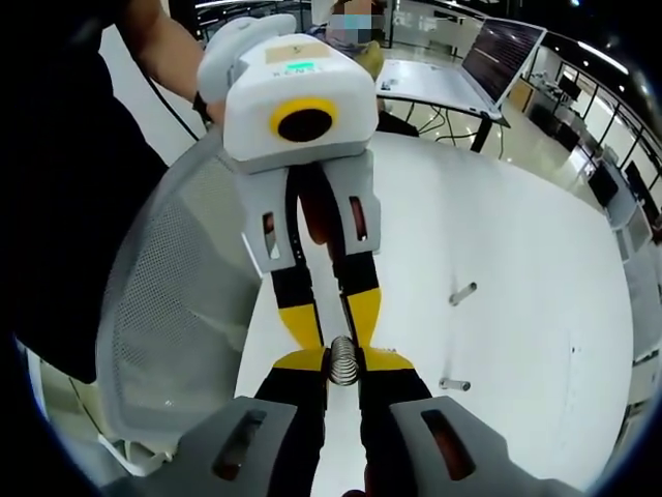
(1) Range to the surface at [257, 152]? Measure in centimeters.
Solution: 9.2
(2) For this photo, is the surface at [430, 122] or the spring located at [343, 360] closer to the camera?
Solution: spring located at [343, 360]
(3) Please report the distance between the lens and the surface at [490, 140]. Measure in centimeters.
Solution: 179.7
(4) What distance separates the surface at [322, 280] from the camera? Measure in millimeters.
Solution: 298
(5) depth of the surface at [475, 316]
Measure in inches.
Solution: 10.4
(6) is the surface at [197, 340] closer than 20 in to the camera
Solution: yes
